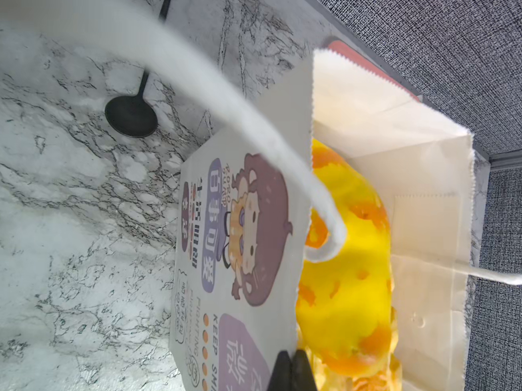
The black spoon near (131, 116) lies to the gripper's left.
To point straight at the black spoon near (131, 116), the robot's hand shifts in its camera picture up.
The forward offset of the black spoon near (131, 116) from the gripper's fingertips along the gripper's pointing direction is twenty-four centimetres.
